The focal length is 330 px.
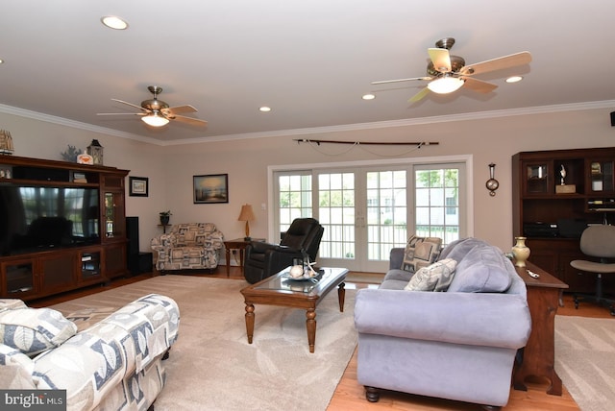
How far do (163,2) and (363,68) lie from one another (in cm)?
183

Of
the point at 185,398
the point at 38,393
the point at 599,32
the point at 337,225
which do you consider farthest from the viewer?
the point at 337,225

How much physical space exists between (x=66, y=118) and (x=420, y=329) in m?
5.59

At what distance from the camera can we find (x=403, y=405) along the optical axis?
2.03m

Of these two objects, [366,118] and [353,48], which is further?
[366,118]

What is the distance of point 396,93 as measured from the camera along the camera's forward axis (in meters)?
3.96

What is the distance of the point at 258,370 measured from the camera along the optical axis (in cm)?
247

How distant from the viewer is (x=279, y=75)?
11.0 feet

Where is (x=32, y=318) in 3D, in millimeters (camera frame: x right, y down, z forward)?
(-1175, 482, 1412)

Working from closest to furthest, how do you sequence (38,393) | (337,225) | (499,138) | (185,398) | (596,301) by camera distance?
(38,393), (185,398), (596,301), (499,138), (337,225)

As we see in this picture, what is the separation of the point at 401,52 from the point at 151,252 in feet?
18.4

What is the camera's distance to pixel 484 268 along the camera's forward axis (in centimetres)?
190

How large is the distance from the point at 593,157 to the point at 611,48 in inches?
72.9

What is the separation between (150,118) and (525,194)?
483 centimetres

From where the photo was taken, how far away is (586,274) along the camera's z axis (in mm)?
4160

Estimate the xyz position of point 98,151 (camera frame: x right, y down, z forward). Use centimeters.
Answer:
(-330, -86, 522)

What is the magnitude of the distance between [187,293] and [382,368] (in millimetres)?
3336

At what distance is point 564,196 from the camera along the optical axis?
4.33 meters

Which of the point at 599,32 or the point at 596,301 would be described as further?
the point at 596,301

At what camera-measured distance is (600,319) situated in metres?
3.43

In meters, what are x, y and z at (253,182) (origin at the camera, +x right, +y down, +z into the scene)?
(-1.03, -0.43, 6.29)

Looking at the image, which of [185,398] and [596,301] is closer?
[185,398]

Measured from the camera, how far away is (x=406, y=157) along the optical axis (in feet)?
17.6
